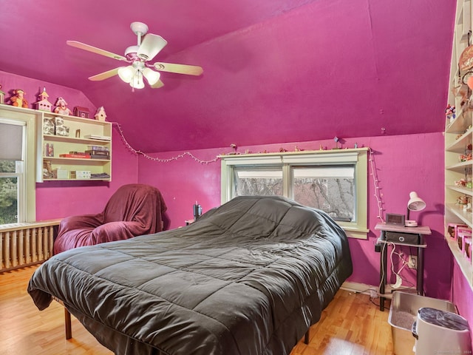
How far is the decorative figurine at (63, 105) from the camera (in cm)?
383.8
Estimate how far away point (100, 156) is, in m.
4.19
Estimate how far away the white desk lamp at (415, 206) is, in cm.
246.1
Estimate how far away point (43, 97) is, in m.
3.67
